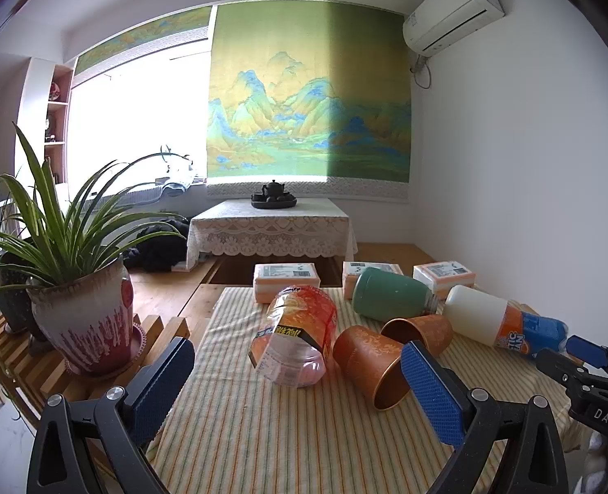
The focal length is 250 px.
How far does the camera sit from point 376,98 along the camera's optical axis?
1512 mm

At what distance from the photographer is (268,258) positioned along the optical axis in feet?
3.735

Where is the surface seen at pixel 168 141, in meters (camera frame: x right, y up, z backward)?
(-1.175, 0.954, -1.852)

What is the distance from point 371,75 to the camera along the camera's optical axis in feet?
4.762

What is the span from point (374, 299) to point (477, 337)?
0.171m

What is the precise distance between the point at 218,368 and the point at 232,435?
0.315 feet

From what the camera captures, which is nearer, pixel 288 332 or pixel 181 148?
pixel 288 332

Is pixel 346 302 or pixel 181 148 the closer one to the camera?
pixel 346 302

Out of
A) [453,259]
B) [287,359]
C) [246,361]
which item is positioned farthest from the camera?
[453,259]

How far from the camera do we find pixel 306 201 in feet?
4.952

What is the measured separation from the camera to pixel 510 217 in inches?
33.48

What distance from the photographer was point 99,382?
211 mm

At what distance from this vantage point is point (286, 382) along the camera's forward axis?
0.791 ft

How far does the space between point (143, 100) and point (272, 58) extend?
4.071ft

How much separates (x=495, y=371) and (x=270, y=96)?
5.879 feet

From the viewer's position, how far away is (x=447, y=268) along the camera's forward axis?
45.1 centimetres

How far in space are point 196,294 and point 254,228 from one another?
1.232ft

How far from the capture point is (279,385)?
243 millimetres

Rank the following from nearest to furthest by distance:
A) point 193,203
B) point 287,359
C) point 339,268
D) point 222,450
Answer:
point 222,450 → point 287,359 → point 339,268 → point 193,203

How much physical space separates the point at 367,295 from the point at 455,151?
1.375 meters

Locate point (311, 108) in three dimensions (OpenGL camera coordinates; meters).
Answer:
(0.056, 0.941, -1.532)

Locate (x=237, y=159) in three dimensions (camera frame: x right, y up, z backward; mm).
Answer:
(-450, 602, -1621)
